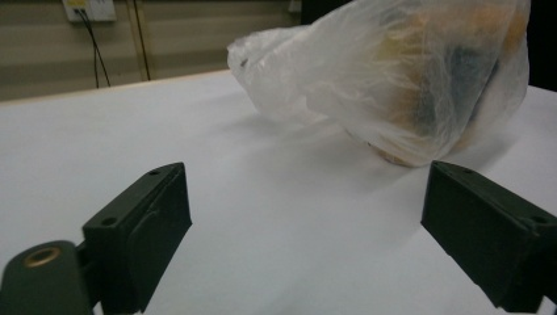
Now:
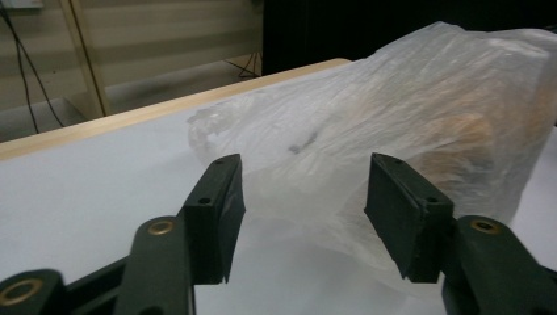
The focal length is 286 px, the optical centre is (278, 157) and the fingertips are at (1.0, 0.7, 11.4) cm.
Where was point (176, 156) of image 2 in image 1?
[220, 95]
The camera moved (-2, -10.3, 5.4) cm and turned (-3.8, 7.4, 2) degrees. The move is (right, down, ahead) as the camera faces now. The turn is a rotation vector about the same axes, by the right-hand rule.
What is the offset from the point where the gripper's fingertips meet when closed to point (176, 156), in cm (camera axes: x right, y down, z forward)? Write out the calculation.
Same point in image 1: (220, 95)
Lens distortion: small
Corrected for the turn = (220, 95) rotated by (3.8, -7.4, -2) degrees = (176, 75)
Parallax in y = 75 - 156 = -81 px
Pixels from centre = 75 - 157 = -82 px
Depth = (focal length · move down - pixels from centre · move ahead) / parallax = (286 · (-10.3) - (-82) · 5.4) / (-81) = (-2945.8 - (-442.8)) / (-81) = -2503 / (-81) = 30.9 cm
Right of the camera = (x - centre x) · depth / focal length = (176 - 278) · 30.9 / 286 = -11.0 cm
Down from the camera = (y - centre y) · depth / focal length = (156 - 157) · 30.9 / 286 = -0.1 cm
From the fingertips = (right, down, depth) - fingertips = (-11.0, -0.1, 30.9) - (1.0, 0.7, 11.4) = (-12.0, -0.8, 19.5) cm
If I closed now, would that point be between the fingertips? no
